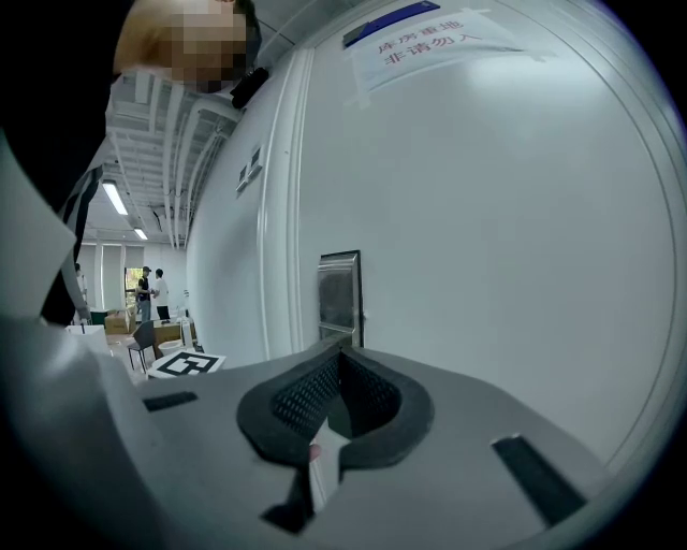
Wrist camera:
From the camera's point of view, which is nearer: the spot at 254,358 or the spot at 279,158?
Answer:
the spot at 279,158
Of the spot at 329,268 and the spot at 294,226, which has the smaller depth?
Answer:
the spot at 329,268
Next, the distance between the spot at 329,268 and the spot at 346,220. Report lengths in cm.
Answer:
7.2 cm
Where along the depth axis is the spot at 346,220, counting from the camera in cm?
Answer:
22.6 cm
